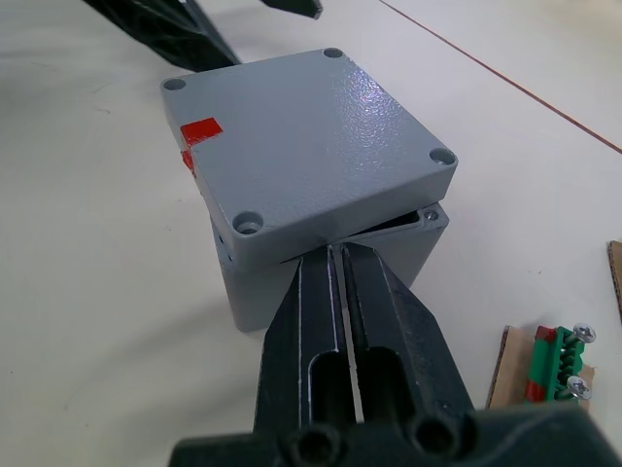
Q1. I need to know: is the grey lid at (x=300, y=146) nearer the camera than the spot at pixel (x=122, y=17) is?
A) Yes
B) No
A1. A) Yes

Q2. what depth is the spot at pixel (x=110, y=436) at
A) 2.2 centimetres
B) 22.7 centimetres
C) 10.5 centimetres
D) 4.8 centimetres
A2. C) 10.5 centimetres

Q3. Compute the norm of the vector from the box wall at (x=243, y=287) to the spot at pixel (x=155, y=28).
A) 17.8 centimetres
B) 10.4 centimetres
A3. B) 10.4 centimetres

Q4. Which is the closer of the two, the spot at pixel (x=95, y=112) or the spot at pixel (x=215, y=387)?
A) the spot at pixel (x=215, y=387)
B) the spot at pixel (x=95, y=112)
A4. A) the spot at pixel (x=215, y=387)

Q5. How far is the box wall at (x=243, y=287) from me, looking through this camera?
A) 20.7 centimetres
B) 10.0 centimetres
A5. B) 10.0 centimetres

